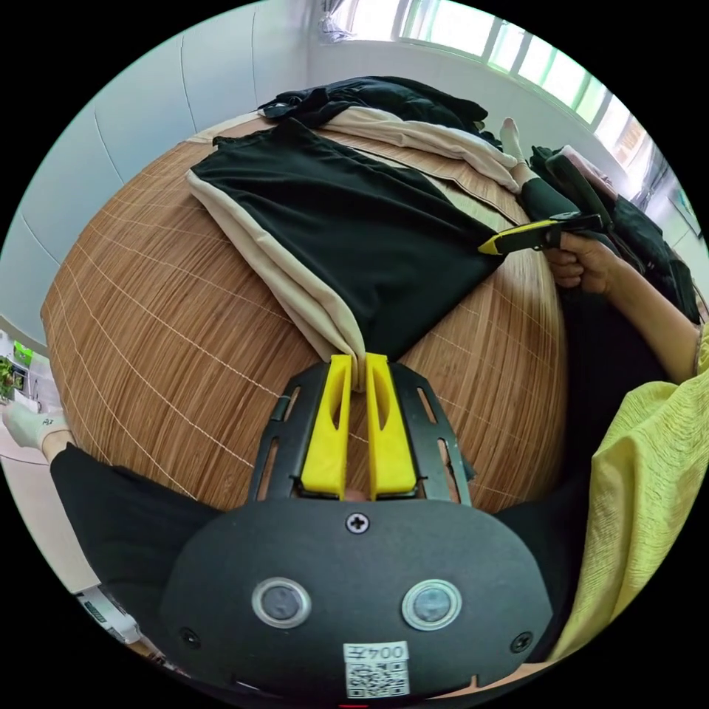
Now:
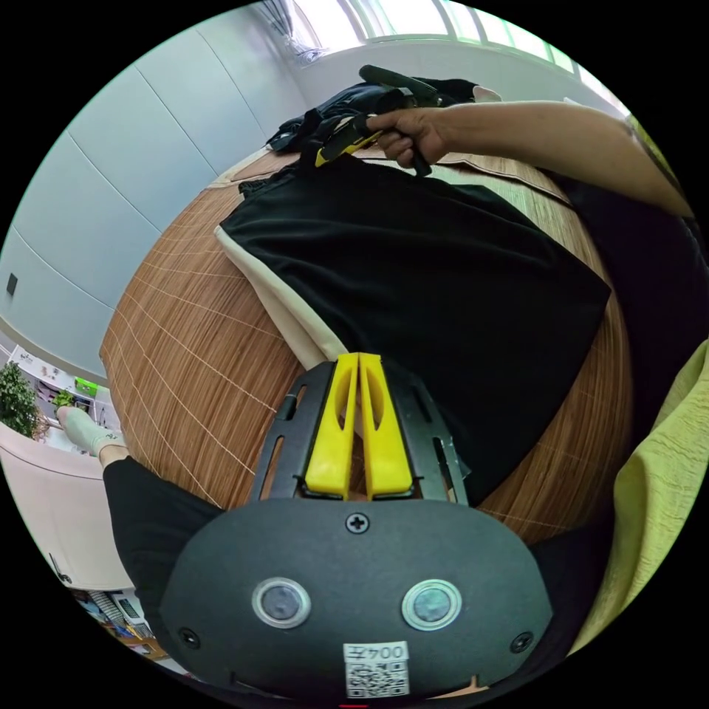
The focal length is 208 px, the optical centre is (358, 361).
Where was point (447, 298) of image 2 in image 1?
[426, 296]
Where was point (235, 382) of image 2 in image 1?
[208, 351]
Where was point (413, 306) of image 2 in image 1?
[399, 298]
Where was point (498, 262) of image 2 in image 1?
[469, 275]
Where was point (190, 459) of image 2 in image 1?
[148, 438]
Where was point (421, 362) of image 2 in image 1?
[402, 347]
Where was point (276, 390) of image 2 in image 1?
[259, 361]
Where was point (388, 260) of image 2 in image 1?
[379, 253]
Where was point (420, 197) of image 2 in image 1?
[412, 202]
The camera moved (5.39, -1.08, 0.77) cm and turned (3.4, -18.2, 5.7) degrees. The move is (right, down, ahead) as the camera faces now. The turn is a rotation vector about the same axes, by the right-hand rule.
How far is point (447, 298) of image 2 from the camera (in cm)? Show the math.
Match in image 1: (426, 296)
Lens distortion: too large to triangulate
Depth by eye: about 19.7 cm
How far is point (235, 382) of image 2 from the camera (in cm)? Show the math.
Match in image 1: (208, 351)
Lens distortion: too large to triangulate
Depth by eye: about 22.4 cm
